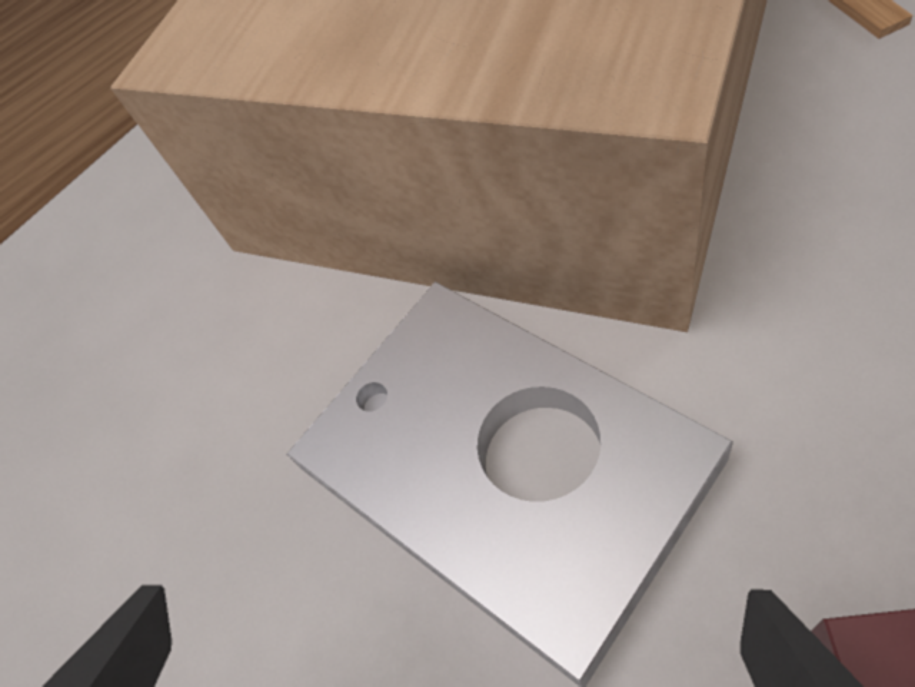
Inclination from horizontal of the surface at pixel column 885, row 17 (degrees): 1
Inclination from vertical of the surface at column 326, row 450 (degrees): 90
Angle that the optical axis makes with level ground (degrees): 57
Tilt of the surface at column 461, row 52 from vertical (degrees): 90
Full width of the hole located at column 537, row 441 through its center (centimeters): 3
